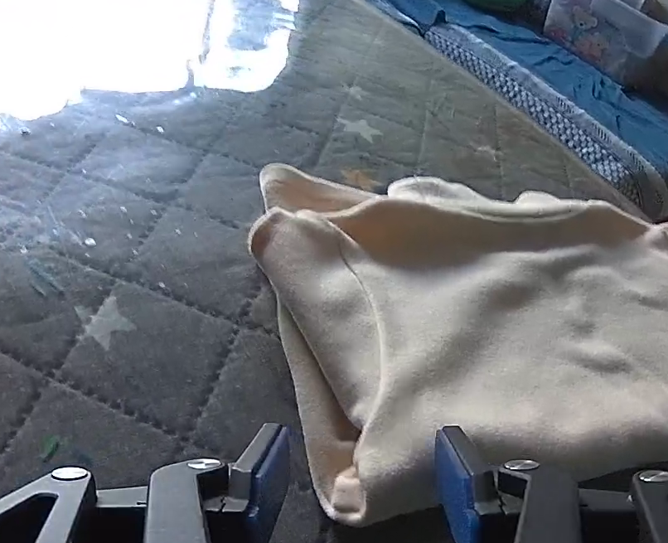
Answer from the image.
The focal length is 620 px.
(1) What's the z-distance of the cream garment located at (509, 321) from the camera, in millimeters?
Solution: 243
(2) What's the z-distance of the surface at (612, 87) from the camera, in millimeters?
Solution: 1639
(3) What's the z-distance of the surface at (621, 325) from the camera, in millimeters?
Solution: 263
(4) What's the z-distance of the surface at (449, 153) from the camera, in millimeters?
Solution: 379
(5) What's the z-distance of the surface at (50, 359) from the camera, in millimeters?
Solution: 195
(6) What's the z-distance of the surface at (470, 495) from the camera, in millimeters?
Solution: 101
